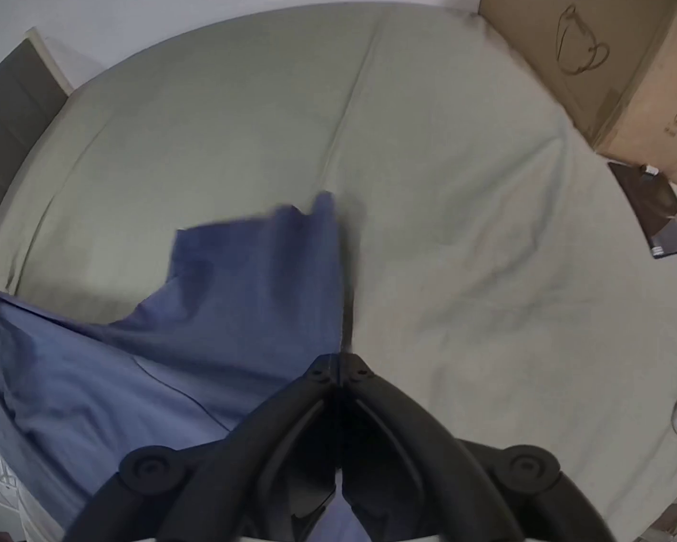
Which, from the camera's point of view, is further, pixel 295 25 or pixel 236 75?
pixel 295 25

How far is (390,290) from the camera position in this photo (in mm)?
211

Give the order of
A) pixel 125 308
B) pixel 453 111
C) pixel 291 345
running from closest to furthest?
pixel 291 345
pixel 125 308
pixel 453 111

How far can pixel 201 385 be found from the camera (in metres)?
0.20

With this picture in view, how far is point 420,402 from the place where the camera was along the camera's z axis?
0.18 meters

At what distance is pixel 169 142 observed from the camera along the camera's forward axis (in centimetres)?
29.8

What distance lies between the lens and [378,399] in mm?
76

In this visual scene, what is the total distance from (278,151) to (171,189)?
13.4 cm

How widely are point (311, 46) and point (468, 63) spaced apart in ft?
0.92

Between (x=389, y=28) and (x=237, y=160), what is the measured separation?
0.44m

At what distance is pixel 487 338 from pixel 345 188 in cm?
18.4

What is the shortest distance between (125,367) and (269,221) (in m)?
0.21

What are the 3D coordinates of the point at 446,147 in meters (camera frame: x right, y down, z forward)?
(0.120, -0.133, 0.261)

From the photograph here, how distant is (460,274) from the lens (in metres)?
0.21

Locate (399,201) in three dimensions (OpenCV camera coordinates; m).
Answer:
(0.056, -0.063, 0.239)

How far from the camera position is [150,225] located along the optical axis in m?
0.25

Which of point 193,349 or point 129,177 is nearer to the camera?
point 193,349

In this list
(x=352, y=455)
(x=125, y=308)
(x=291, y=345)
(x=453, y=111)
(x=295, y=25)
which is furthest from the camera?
(x=295, y=25)

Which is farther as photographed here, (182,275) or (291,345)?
(182,275)

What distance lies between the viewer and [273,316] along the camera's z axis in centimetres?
20.6

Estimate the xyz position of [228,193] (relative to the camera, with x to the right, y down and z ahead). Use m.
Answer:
(-0.114, -0.078, 0.257)

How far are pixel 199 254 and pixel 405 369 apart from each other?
20.6 cm

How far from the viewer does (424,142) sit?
10.42 inches
